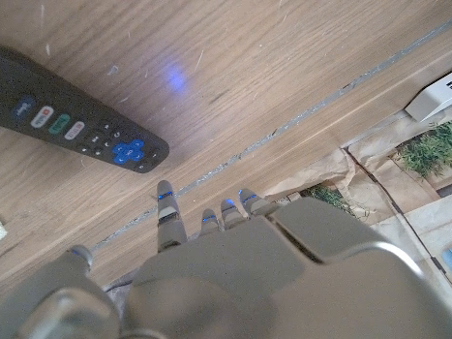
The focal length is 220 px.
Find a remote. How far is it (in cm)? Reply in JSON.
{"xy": [13, 93], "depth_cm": 11.4}
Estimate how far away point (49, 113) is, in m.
0.129
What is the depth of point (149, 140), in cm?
18.4
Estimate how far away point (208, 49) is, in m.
0.160
